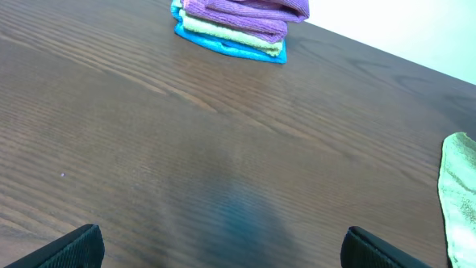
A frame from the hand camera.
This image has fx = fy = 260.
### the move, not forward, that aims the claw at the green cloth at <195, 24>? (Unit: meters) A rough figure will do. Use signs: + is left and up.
0.03, 0.06

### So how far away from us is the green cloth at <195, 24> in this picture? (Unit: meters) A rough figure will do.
0.36

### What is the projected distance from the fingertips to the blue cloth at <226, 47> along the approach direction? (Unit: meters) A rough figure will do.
0.33

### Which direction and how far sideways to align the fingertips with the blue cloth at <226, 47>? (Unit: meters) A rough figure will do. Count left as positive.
-0.01

